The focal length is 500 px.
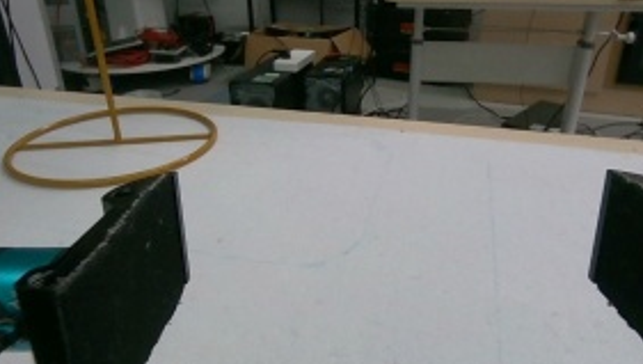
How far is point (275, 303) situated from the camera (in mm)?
226

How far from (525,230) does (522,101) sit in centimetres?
250.5

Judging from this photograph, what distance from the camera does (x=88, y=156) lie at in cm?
38.4

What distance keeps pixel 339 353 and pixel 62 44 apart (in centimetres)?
299.2

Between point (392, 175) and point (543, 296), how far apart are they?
142 mm

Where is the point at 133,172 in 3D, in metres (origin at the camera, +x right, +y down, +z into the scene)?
(-0.131, -0.006, 0.351)

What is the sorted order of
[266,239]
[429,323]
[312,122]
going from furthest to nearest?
1. [312,122]
2. [266,239]
3. [429,323]

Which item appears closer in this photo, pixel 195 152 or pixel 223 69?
pixel 195 152

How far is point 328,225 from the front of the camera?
286 millimetres

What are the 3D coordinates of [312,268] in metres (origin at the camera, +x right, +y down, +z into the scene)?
(-0.004, 0.043, 0.249)

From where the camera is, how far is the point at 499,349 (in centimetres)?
19.9

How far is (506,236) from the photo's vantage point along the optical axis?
27.3cm

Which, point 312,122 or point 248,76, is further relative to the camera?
point 248,76

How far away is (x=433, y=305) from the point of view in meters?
0.22

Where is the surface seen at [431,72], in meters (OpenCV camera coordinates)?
(0.405, -0.405, 1.816)

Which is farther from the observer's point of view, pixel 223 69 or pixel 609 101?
pixel 223 69

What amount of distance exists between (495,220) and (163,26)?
10.387ft

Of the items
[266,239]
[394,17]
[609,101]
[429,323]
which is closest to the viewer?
[429,323]

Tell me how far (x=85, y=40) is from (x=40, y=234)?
284.9 centimetres

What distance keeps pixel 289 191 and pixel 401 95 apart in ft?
7.93

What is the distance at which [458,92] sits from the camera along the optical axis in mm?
2707

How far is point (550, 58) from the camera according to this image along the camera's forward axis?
1.73m

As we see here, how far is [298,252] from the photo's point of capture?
0.859 feet
